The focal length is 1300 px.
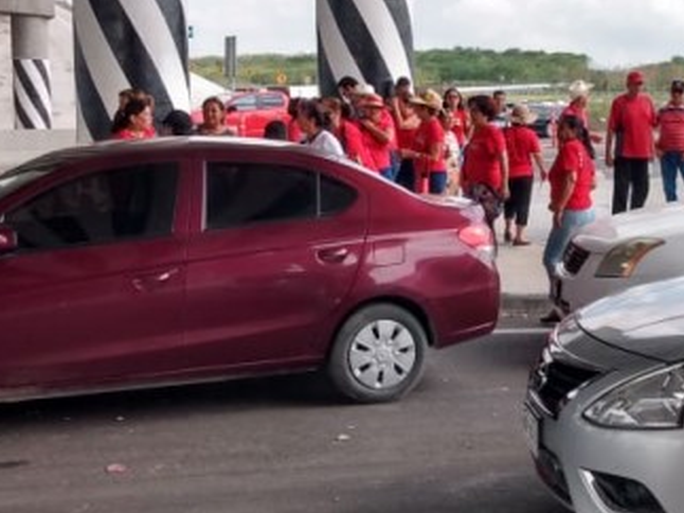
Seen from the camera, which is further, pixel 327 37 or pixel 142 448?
pixel 327 37

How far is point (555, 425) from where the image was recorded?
4836 mm

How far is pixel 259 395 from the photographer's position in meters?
8.04

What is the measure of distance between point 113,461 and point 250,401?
1329 mm

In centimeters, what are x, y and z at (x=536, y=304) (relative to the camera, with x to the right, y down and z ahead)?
(169, 42, 1123)

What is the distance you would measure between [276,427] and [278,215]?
3.92ft

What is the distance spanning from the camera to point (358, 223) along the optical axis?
7653 millimetres

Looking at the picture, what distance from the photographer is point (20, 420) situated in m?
7.57

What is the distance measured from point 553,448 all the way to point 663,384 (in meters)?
0.51

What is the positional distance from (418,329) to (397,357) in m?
0.21

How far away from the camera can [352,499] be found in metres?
5.91

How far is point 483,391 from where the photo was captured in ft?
26.4

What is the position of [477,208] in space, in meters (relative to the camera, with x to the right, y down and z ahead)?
(0.86, -0.30, 8.26)

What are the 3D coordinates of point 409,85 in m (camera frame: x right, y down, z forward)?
(0.74, -1.85, 14.11)

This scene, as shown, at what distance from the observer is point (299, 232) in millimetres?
7526

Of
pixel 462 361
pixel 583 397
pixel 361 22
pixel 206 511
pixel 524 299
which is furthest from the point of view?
pixel 361 22

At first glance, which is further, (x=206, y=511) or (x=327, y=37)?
(x=327, y=37)

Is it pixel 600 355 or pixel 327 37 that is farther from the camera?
pixel 327 37

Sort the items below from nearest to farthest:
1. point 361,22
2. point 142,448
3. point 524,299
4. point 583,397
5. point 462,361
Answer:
point 583,397 → point 142,448 → point 462,361 → point 524,299 → point 361,22

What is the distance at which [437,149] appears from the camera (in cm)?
1261

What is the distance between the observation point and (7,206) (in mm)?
7112

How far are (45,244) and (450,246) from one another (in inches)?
90.6

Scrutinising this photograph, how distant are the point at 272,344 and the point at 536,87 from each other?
69.2 meters
